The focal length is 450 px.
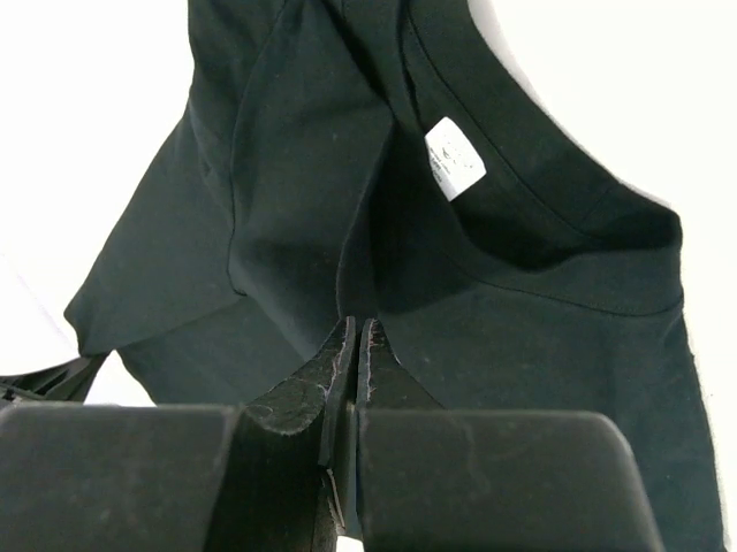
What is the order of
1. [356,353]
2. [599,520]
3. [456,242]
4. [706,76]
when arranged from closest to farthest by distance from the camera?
[599,520] → [356,353] → [706,76] → [456,242]

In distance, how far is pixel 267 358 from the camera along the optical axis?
0.378 metres

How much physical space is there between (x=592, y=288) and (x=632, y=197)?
37 mm

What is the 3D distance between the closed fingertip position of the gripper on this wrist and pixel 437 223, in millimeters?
81

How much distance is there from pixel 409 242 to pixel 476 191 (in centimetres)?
4.5

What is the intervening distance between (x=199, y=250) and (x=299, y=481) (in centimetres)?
31.3

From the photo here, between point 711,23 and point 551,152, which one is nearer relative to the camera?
point 711,23

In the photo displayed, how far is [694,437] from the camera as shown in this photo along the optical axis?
18.8 cm

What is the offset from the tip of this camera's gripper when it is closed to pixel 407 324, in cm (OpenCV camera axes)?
(2.2, 1.0, 10.6)

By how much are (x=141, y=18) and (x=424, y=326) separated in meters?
0.252

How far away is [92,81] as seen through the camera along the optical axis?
335 mm

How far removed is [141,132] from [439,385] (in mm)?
277

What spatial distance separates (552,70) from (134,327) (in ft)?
1.470

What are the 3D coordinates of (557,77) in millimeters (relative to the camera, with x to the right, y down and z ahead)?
(64, -70, 160)

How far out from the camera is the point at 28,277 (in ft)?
2.298

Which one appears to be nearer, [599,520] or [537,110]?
[599,520]

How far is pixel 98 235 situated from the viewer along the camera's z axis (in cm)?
46.3

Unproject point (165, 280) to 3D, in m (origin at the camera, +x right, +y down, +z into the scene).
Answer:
(-0.182, 0.006, 0.383)

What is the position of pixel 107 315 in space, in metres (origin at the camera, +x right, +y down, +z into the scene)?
(-0.286, 0.045, 0.472)

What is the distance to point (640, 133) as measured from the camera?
153mm

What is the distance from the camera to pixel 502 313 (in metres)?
0.217

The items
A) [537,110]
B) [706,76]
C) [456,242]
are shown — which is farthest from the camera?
[456,242]

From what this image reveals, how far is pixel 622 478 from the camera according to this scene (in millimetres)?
31

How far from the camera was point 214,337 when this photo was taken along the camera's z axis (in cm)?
41.4

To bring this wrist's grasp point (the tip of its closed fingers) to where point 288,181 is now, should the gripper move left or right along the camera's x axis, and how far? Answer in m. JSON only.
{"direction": "left", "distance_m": 0.039}

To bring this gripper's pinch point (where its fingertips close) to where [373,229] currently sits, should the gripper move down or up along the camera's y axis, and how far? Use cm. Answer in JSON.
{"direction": "up", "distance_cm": 4.1}

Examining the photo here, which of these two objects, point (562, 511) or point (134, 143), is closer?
point (562, 511)
